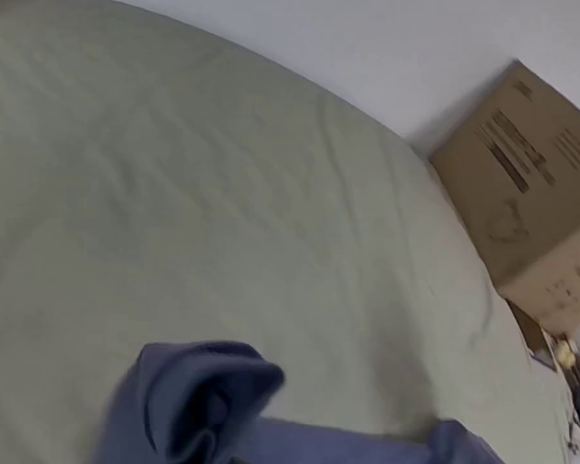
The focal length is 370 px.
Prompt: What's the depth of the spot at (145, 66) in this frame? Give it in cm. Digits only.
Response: 57.5

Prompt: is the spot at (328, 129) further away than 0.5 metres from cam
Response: yes

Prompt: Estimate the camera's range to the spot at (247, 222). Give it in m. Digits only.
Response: 0.427

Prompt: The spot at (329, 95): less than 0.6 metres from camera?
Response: no

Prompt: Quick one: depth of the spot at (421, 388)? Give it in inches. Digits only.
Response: 16.8

